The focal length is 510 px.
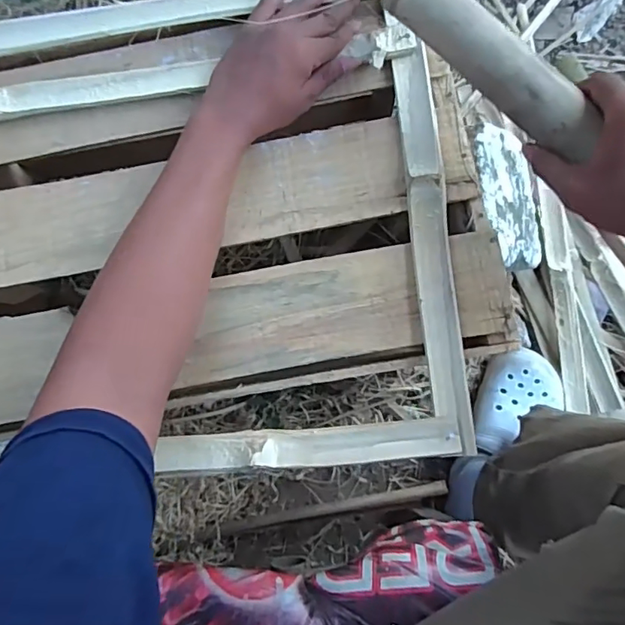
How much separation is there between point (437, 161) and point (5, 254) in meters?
0.405

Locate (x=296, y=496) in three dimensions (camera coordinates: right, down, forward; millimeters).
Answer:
(-26, 267, 806)

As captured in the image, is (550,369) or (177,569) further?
(550,369)

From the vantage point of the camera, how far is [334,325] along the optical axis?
0.466m

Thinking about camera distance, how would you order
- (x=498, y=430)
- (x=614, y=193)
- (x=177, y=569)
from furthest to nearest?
(x=498, y=430), (x=177, y=569), (x=614, y=193)

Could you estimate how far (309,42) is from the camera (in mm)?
412

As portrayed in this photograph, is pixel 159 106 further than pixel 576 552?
Yes

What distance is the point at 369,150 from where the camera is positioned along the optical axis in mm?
468

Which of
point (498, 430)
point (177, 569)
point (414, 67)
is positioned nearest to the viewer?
point (414, 67)

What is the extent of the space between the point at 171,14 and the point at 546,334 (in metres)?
0.658

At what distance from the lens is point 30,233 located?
18.35 inches

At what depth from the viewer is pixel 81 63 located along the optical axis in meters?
0.478

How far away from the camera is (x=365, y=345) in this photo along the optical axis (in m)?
0.465

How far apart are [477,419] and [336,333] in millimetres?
369

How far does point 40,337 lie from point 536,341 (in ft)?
2.172

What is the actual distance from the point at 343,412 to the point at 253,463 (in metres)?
0.364

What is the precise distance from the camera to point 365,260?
0.467m

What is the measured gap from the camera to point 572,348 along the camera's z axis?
2.478ft

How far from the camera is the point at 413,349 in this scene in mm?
466

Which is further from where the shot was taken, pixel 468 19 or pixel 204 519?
pixel 204 519

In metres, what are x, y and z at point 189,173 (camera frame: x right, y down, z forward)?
(-0.102, -0.116, 0.411)

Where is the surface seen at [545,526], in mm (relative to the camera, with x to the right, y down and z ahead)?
(225, 202, 540)

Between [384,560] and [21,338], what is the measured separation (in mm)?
420
